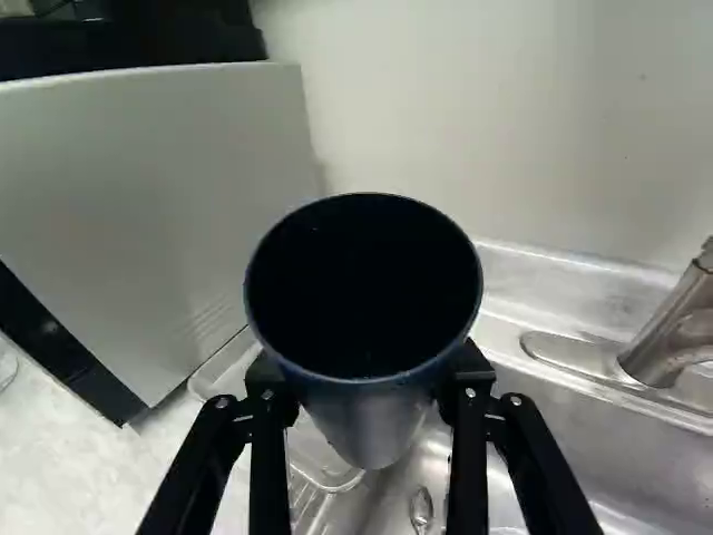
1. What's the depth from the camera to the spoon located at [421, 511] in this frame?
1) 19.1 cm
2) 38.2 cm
2) 38.2 cm
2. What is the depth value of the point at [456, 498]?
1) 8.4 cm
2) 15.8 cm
1) 8.4 cm
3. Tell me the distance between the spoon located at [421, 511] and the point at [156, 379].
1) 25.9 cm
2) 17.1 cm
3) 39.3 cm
3) 39.3 cm
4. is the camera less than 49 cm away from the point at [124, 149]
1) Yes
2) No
1) Yes
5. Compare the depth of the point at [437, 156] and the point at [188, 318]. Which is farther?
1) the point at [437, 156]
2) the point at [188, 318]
1) the point at [437, 156]
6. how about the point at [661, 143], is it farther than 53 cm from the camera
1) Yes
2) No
2) No
